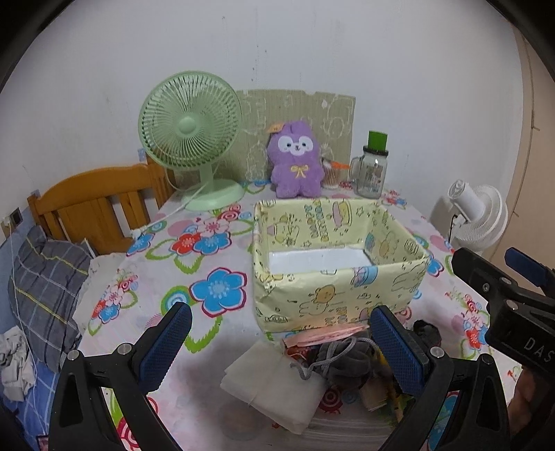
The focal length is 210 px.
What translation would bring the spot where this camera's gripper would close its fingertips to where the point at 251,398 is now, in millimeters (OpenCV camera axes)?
(-23, 96, 13)

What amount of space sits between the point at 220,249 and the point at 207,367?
0.689ft

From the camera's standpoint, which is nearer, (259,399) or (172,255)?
(259,399)

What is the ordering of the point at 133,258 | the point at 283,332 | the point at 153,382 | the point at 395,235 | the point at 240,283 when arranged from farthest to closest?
the point at 133,258, the point at 240,283, the point at 395,235, the point at 283,332, the point at 153,382

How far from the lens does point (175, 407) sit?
15.2 centimetres

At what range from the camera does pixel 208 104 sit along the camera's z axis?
1.060 ft

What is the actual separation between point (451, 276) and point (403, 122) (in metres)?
0.524

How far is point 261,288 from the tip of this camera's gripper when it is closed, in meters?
0.052

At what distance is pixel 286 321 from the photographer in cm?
20.9

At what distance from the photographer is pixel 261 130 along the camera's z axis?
55.2 centimetres

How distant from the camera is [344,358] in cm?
16.5

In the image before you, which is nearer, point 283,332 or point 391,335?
point 391,335

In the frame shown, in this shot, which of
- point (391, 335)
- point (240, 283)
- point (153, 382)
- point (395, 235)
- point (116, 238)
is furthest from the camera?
point (116, 238)

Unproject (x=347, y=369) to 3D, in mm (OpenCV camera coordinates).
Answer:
(59, 112, 158)

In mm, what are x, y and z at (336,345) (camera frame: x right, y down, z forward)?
(54, 98, 183)

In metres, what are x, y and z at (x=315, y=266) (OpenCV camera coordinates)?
(0.055, 0.037, 0.319)

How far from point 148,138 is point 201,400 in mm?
451

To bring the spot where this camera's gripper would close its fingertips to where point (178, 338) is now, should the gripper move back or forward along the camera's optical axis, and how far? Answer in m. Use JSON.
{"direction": "back", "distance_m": 0.044}

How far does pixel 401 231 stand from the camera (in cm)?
24.6

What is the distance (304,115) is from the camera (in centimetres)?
53.0

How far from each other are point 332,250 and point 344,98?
0.473 m

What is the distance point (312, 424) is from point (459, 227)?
0.825 meters

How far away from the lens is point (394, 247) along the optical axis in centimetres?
26.0

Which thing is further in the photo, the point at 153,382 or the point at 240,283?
the point at 240,283

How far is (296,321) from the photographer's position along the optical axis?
8.32 inches

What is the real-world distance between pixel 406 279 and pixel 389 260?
7.5 cm

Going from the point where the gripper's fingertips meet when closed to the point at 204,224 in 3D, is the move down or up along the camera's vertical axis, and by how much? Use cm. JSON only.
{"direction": "up", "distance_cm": 7.3}
